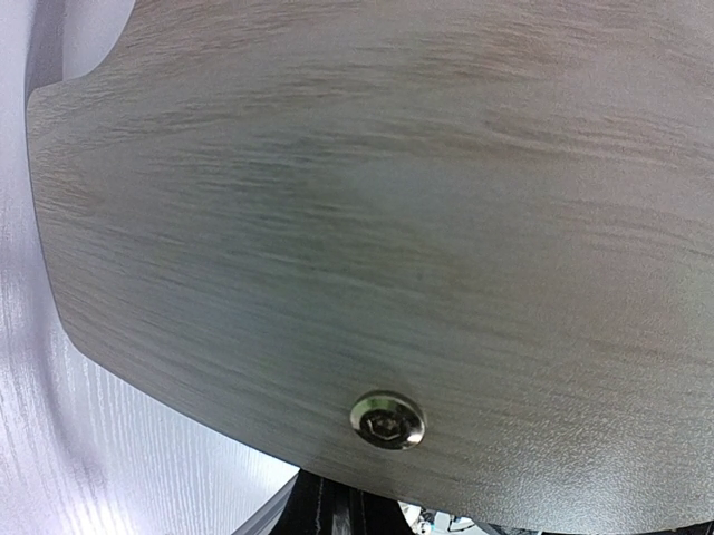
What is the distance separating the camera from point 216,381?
70 mm

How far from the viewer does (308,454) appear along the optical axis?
0.068m

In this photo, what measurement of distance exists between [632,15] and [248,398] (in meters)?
0.085

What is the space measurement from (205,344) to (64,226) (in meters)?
0.049

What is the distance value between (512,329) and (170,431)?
0.162 m

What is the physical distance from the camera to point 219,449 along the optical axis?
188 millimetres

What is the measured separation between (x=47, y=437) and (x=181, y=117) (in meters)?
0.116

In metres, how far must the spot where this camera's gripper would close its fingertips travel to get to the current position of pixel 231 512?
0.185

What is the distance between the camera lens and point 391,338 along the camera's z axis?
53 mm

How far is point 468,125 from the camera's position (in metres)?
0.041

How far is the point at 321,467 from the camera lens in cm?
6.8

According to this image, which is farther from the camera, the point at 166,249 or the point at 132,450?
the point at 132,450

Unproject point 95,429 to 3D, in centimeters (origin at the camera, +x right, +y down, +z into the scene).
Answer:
(-9.3, 6.3, 11.0)

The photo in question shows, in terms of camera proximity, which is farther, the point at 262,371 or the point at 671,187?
the point at 262,371

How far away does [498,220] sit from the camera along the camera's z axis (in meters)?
0.043

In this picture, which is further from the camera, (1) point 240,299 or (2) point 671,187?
(1) point 240,299

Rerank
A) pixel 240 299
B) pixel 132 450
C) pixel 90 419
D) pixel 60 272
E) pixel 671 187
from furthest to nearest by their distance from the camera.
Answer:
pixel 132 450, pixel 90 419, pixel 60 272, pixel 240 299, pixel 671 187

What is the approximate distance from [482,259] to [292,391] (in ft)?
0.129

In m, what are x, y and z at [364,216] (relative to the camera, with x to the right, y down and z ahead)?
(0.002, -0.006, 0.049)

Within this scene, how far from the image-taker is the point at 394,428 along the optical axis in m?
0.058

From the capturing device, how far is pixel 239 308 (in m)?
0.061

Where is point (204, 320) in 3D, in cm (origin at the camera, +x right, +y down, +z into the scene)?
(-2.6, 1.1, 6.5)

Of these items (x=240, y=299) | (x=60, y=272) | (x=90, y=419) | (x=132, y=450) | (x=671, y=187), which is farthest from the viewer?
(x=132, y=450)

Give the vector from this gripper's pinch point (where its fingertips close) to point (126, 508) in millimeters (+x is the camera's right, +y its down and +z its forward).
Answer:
(-99, 59, 33)

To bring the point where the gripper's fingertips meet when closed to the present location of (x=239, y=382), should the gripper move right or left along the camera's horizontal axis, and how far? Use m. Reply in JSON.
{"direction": "left", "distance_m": 0.020}

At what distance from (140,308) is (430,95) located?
6.8 cm

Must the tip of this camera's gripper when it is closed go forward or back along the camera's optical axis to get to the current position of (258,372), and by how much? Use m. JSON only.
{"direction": "back", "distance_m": 0.028}
